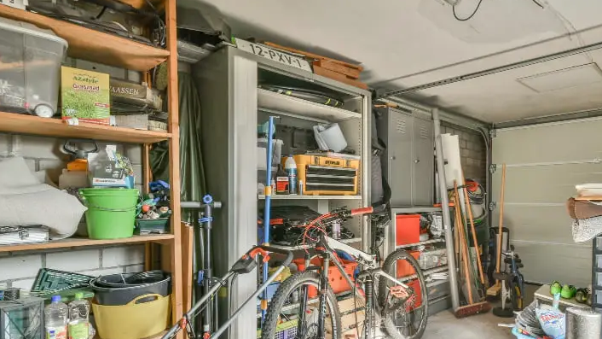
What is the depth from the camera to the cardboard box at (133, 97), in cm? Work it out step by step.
Edge pixels: (110, 92), (162, 97)
Actual span across the line of sight ≈ 25.9 cm
Span in pixels = sqrt((162 - 110)^2 + (97 - 92)^2) = 52 px
Focal length ≈ 370 px
Distance from the camera = focal length * actual span / span in pixels = 370 * 25.9 / 52 = 184.3 cm
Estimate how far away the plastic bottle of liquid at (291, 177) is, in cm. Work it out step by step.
Edge pixels: (289, 155), (292, 194)
Actual span across the line of sight ≈ 27.4 cm
Span in pixels = sqrt((292 - 289)^2 + (194 - 155)^2) = 39 px
Distance from the camera = focal length * actual span / span in pixels = 370 * 27.4 / 39 = 259.9 cm
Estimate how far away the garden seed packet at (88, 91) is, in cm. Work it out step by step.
Edge pixels: (85, 69), (85, 122)
Actual span across the line of sight ≈ 22.4 cm
Span in pixels = 122 - 69 = 53 px
Distance from the camera = focal length * actual span / span in pixels = 370 * 22.4 / 53 = 156.4 cm
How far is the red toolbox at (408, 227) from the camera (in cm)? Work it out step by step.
Edge pixels: (408, 213), (408, 245)
Actual span across the line of sight ≈ 30.1 cm
Span in pixels = 245 - 213 = 32 px
Distance from the camera = focal length * actual span / span in pixels = 370 * 30.1 / 32 = 348.0 cm
